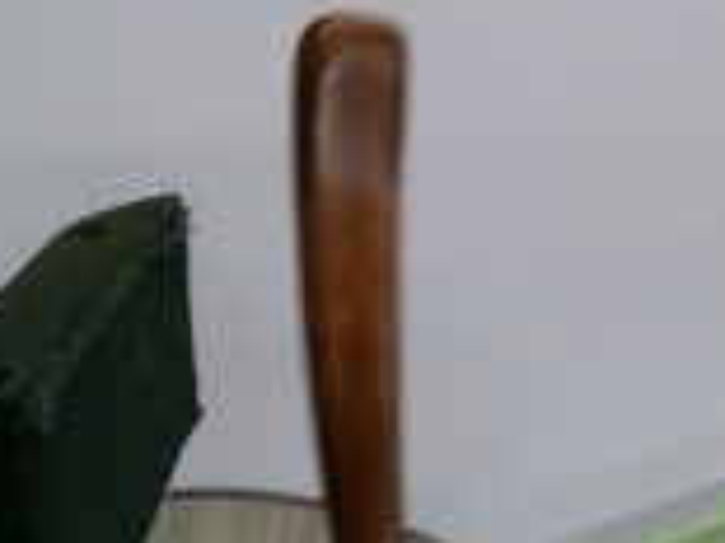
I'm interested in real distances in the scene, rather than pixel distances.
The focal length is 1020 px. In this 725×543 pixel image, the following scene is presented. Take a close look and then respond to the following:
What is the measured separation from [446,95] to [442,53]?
0.062ft

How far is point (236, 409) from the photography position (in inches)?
9.07

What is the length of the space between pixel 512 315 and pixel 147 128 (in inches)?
4.24

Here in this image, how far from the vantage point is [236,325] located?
9.57 inches

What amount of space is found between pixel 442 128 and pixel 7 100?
121mm

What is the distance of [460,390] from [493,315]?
2.7 centimetres

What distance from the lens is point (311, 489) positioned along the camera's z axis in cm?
22.6

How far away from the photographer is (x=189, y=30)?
29.4 centimetres

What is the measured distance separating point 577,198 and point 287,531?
0.163 m

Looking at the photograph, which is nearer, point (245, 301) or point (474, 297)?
point (245, 301)

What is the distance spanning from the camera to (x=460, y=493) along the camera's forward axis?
236 millimetres

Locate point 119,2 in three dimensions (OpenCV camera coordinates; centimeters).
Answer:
(-6.8, -7.6, 29.1)

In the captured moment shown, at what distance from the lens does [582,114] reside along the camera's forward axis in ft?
1.085

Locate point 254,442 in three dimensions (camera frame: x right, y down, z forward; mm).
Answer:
(-23, 38, 228)

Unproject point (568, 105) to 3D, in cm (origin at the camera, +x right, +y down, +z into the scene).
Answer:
(6.9, -5.5, 33.2)

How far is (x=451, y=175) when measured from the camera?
0.294m

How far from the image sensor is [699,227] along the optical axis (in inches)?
12.49

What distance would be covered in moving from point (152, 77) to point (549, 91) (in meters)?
0.130

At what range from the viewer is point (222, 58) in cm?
29.2
